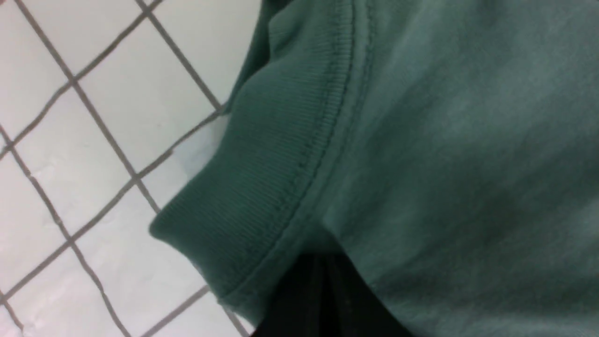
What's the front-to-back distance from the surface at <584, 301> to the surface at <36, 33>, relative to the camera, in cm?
By about 6.7 centimeters.
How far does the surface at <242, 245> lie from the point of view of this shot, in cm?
Roughly 9.6 centimeters.
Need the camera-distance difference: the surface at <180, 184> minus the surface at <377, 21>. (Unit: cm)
The surface at <180, 184> is 6.2 centimeters farther back.
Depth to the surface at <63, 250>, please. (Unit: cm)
Somewhere near 18.1 centimeters.
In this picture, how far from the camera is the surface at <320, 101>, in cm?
9.8 centimeters, roughly.
